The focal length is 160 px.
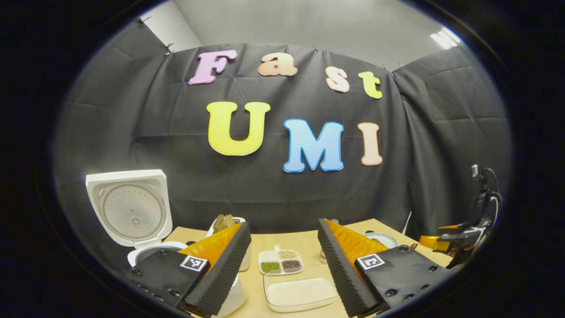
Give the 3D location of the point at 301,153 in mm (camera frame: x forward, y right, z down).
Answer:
(894, 114, -37)

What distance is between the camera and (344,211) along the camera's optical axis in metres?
0.916

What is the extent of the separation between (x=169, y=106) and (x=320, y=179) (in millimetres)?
1106

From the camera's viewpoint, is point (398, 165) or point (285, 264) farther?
point (398, 165)

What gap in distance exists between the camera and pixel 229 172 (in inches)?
32.54

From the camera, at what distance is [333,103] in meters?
0.918

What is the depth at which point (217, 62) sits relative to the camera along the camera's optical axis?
2.646 ft

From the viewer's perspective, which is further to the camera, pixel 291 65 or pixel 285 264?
pixel 291 65

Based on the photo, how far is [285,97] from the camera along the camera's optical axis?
2.877ft

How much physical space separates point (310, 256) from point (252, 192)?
19.93 inches

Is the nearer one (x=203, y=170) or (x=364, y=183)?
(x=203, y=170)

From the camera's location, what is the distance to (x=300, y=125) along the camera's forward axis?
0.887m

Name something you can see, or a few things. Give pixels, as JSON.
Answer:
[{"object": "shallow white tray", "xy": [300, 293]}]

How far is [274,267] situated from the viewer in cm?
47.5

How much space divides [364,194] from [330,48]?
135.2 centimetres

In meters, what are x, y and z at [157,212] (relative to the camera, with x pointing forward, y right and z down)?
(0.331, -0.389, 0.191)

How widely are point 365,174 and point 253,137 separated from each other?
0.784m

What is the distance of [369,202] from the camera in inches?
37.23
